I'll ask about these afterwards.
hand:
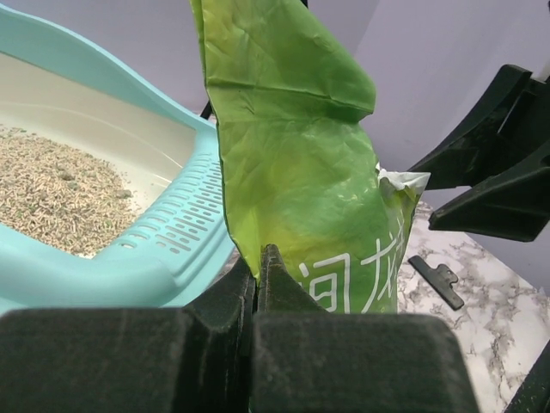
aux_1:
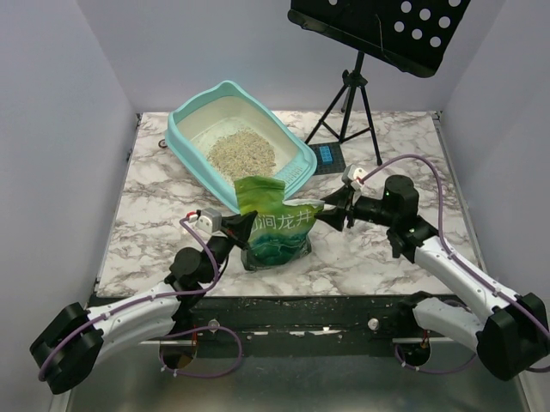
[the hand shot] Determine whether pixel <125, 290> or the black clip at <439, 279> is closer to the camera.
pixel <125, 290>
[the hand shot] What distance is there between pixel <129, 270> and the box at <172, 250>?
4.4 cm
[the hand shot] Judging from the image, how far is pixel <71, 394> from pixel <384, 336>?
2.9 cm
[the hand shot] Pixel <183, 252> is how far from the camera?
26.1 cm
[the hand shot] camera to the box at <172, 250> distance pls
25.9 cm
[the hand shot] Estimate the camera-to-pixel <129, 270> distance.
21.9 cm
